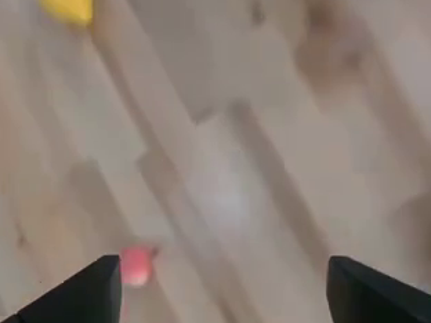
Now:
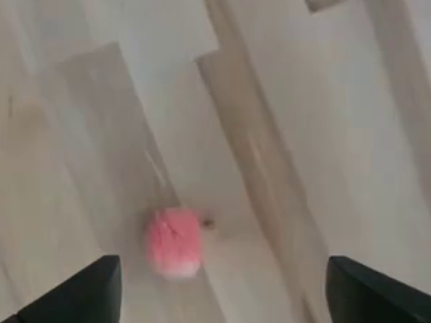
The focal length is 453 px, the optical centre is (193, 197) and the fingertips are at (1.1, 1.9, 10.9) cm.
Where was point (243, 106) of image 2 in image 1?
[164, 181]
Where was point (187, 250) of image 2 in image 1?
[140, 268]
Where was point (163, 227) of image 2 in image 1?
[129, 257]
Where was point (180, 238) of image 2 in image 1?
[136, 261]
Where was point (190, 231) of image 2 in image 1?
[145, 258]
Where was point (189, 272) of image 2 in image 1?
[143, 280]
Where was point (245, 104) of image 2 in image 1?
[165, 180]
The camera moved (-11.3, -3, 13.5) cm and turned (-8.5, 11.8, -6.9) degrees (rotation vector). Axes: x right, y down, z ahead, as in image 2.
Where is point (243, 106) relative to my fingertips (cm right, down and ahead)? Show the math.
In image 1: (164, 181)
Lens distortion: small
With the camera's turn undone = (164, 181) rotated by (8.5, -11.8, 6.9) degrees = (73, 102)
Shift in x = 73 − 243 = -170 px
Pixels from centre = 73 − 193 = -120 px
Depth = (focal length × move right − pixels from centre × move ahead) ÷ shift = (453 × (-11.3) − (-120) × 13.5) ÷ (-170) = (-5118.9 − (-1620)) ÷ (-170) = -3498.9 ÷ (-170) = 20.6 cm
Right of the camera = (x − centre x) × depth ÷ focal length = (243 − 193) × 20.6 ÷ 453 = 2.3 cm
Down from the camera = (y − centre y) × depth ÷ focal length = (106 − 197) × 20.6 ÷ 453 = -4.1 cm
Offset = (right, down, depth) − fingertips = (2.3, -4.1, 20.6) − (1.1, 1.9, 10.9) = (1.2, -6.0, 9.7) cm
Is that point where the fingertips would close? no
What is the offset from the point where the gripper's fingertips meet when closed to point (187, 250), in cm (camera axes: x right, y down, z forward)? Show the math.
In image 1: (140, 268)
Lens distortion: small
With the camera's turn undone = (140, 268) rotated by (8.5, -11.8, 6.9) degrees = (38, 189)
Shift in x = 38 − 187 = -149 px
Pixels from centre = 38 − 193 = -155 px
Depth = (focal length × move right − pixels from centre × move ahead) ÷ shift = (453 × (-11.3) − (-155) × 13.5) ÷ (-149) = (-5118.9 − (-2092.5)) ÷ (-149) = -3026.4 ÷ (-149) = 20.3 cm
Right of the camera = (x − centre x) × depth ÷ focal length = (187 − 193) × 20.3 ÷ 453 = -0.3 cm
Down from the camera = (y − centre y) × depth ÷ focal length = (250 − 197) × 20.3 ÷ 453 = 2.4 cm
Offset = (right, down, depth) − fingertips = (-0.3, 2.4, 20.3) − (1.1, 1.9, 10.9) = (-1.4, 0.5, 9.4) cm
Is that point where the fingertips would close? no
